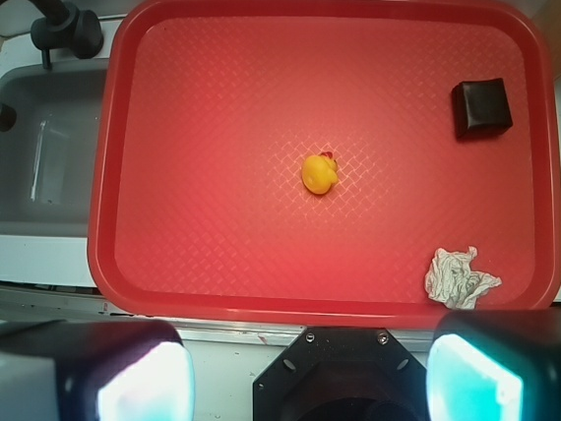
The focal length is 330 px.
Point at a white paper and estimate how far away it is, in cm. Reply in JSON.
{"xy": [459, 276], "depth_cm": 26.0}
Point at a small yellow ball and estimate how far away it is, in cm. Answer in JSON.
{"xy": [320, 173], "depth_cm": 27.6}
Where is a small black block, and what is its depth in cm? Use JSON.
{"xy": [481, 107], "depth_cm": 27.8}
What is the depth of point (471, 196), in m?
0.290
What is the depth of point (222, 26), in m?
0.310
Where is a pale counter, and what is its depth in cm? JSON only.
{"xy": [225, 362], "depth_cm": 28.8}
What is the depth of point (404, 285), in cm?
28.0
